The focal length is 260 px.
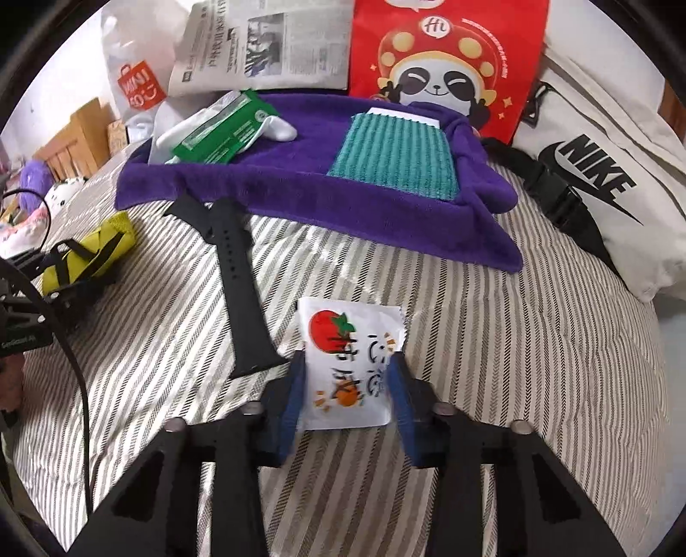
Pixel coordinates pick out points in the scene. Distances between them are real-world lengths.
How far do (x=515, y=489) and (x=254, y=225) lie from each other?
20.3 centimetres

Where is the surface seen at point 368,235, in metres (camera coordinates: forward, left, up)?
(0.172, -0.013, 0.037)

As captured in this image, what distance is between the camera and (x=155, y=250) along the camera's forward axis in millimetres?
167

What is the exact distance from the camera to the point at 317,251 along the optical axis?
16.8 centimetres

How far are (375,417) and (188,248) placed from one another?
16.8 centimetres

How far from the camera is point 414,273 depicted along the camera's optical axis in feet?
0.524

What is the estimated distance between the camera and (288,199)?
0.169 metres

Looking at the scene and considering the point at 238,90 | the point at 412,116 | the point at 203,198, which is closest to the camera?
the point at 203,198

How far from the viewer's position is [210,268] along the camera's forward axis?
158mm

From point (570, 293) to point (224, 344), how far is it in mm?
250

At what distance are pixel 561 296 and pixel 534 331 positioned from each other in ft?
0.174

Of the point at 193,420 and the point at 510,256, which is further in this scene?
the point at 510,256

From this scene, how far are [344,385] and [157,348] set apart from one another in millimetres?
113

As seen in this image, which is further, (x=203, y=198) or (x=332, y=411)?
(x=203, y=198)

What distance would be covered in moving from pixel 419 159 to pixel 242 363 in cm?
17.0

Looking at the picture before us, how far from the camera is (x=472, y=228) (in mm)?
148

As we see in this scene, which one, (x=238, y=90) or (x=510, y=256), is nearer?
(x=510, y=256)

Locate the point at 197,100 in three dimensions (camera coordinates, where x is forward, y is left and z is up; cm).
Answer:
(29.5, 24.8, 31.4)

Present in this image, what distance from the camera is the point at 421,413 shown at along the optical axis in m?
0.077

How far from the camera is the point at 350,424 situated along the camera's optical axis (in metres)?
0.109

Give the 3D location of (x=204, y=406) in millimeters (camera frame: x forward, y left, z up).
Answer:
(110, 73, -58)

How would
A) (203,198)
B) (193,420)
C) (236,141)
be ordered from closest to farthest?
(193,420)
(203,198)
(236,141)

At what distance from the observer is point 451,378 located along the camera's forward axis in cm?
12.4

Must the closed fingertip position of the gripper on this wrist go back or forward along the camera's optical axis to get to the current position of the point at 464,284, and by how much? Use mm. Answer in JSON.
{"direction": "forward", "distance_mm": 28}

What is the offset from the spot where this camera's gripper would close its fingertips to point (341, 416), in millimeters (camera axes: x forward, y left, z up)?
(-21, 4, -20)

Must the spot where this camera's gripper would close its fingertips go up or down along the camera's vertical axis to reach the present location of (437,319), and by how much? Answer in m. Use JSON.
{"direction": "up", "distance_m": 0.020}

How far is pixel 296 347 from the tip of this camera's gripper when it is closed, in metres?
0.029
